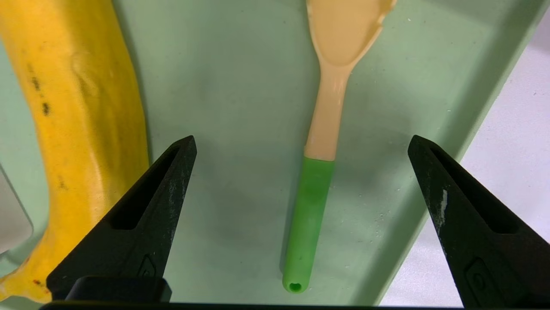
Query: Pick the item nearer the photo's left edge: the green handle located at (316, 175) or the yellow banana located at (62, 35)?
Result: The yellow banana.
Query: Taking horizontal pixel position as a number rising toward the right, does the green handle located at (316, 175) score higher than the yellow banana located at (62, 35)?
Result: Yes.
